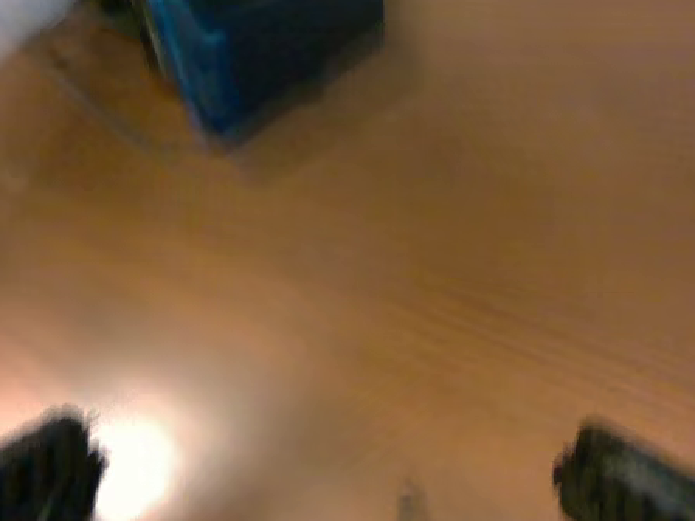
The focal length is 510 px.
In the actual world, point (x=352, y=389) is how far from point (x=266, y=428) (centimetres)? 8.8 cm
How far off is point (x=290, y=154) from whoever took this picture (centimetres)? 53.8 cm
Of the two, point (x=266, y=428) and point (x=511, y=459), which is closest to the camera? point (x=511, y=459)
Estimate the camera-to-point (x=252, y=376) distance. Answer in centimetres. 46.5 cm
